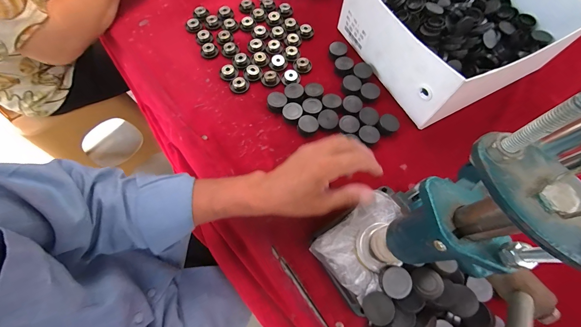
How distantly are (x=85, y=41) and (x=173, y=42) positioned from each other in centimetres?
17.1

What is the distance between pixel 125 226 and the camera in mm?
303

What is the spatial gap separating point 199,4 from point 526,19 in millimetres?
624

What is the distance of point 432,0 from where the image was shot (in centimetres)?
45.6

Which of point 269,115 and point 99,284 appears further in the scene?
point 269,115

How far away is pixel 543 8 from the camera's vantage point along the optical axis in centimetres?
48.7

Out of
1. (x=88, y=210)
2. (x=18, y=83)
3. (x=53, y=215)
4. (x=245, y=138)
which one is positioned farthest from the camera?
(x=18, y=83)

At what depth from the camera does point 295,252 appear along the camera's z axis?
1.183 ft

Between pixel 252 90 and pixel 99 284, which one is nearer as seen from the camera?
pixel 99 284

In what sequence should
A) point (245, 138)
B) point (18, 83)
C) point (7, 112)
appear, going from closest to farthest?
point (245, 138) < point (18, 83) < point (7, 112)

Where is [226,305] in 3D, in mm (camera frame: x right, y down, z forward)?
(-107, 236, 432)

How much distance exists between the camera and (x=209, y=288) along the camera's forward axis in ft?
1.403

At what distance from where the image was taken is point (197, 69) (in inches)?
18.99

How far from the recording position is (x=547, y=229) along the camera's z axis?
0.114 m

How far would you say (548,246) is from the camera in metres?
0.113

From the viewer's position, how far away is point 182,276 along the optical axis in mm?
418

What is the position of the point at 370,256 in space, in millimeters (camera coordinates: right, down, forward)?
(96, 111, 313)

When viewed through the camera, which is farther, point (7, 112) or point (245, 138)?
point (7, 112)

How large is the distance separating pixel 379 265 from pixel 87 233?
32.7 centimetres

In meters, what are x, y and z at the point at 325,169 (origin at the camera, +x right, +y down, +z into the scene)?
(0.038, 0.006, 0.284)

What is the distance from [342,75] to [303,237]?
0.288 meters

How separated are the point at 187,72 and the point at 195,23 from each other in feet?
0.369

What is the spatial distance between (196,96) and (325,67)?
23.8 centimetres
